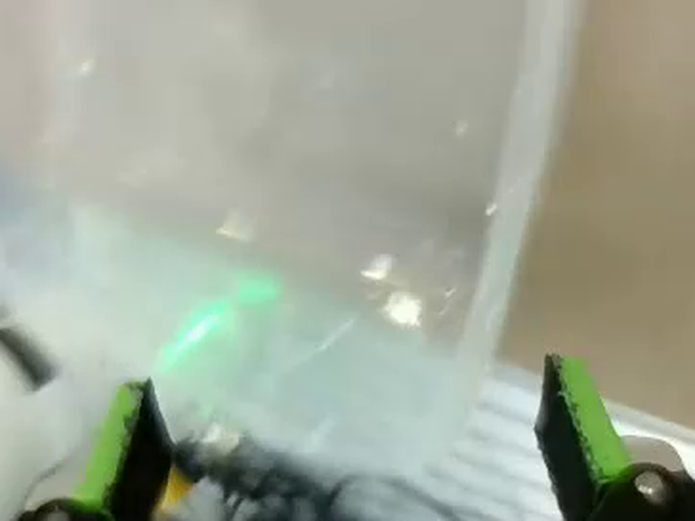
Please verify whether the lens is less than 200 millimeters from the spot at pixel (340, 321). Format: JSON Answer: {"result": false}
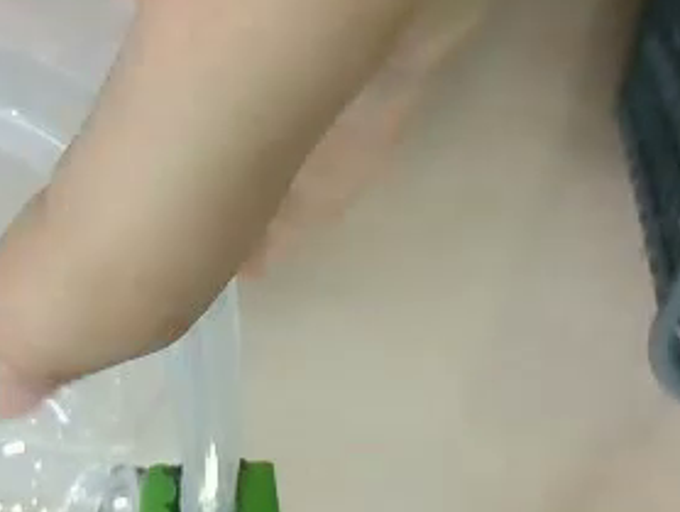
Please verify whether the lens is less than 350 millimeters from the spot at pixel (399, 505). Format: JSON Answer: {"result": false}
